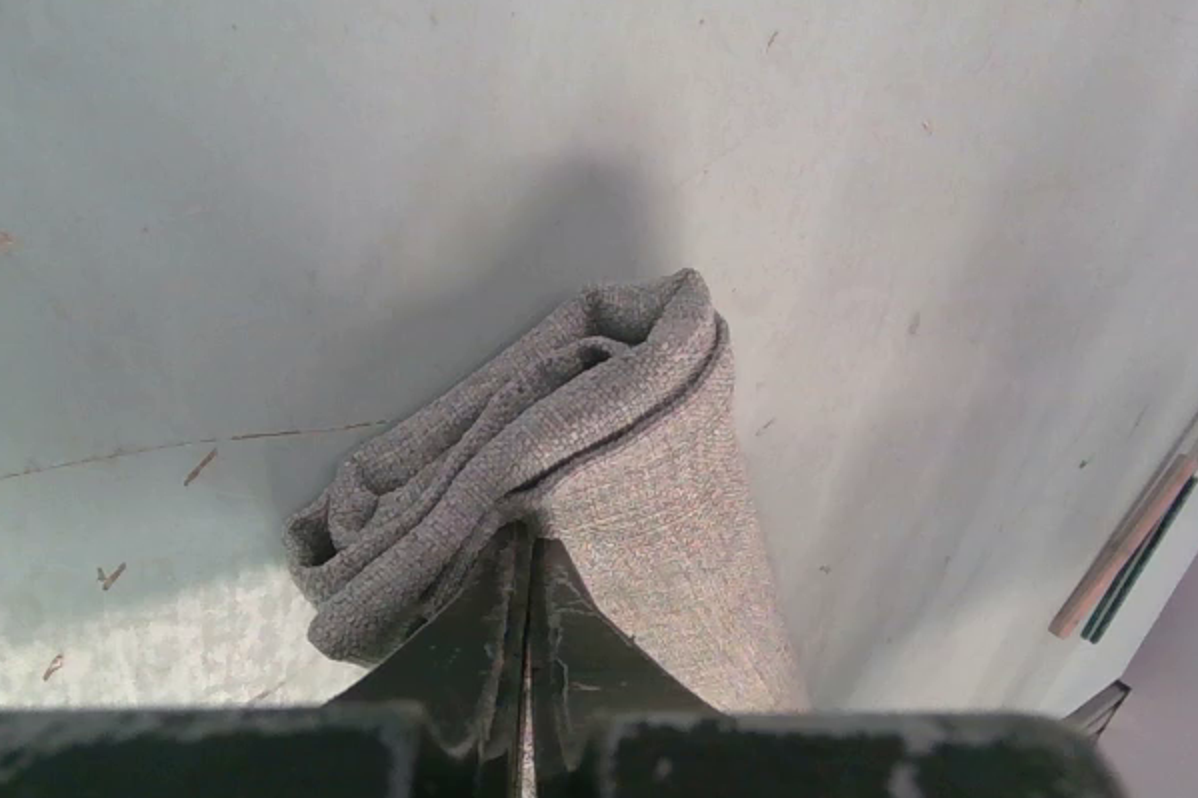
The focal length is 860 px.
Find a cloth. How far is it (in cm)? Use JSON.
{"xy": [581, 441], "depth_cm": 13.1}
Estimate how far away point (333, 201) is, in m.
0.114
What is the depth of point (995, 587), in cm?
37.2
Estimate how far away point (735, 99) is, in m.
0.148
